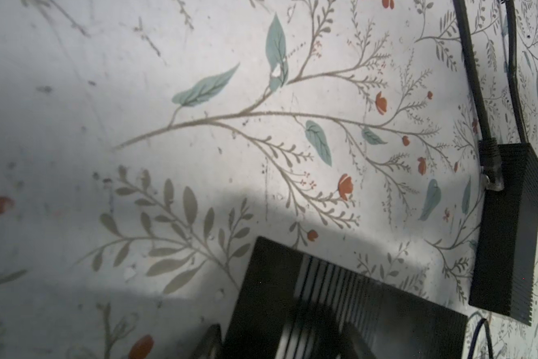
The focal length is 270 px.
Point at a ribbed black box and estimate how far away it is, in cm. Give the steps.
Location: (502, 279)
Edges: (499, 313), (516, 143)
Apparent span = √((516 − 499)² + (313 − 143)²) = 171 px
Real span ≈ 13.7 cm
Depth = focal length × real span ÷ apparent span = 270 × 13.7 ÷ 171 = 21.6 cm
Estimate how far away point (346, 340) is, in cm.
8.6
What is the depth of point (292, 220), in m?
0.12
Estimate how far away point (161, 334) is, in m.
0.09
